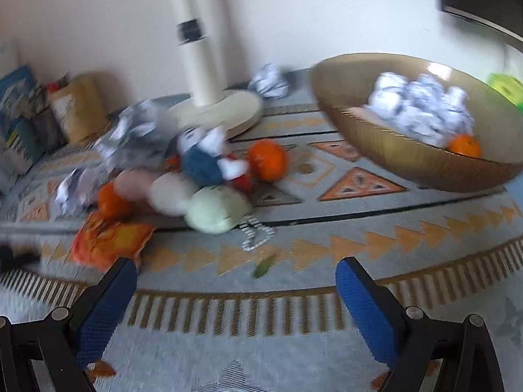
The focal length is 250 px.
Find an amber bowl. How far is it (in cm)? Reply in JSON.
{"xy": [341, 81], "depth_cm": 27.6}
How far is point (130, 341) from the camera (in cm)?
13.7
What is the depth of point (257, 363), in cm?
11.7
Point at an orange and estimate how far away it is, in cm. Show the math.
Position in the image: (267, 156)
Edges: (260, 140), (276, 180)
Span in pixels = √((276 - 260)² + (180 - 140)²) = 43 px
Actual span ≈ 3.8 cm
Depth = focal length × actual span / span in pixels = 250 × 3.8 / 43 = 22.1 cm
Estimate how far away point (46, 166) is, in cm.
38.9
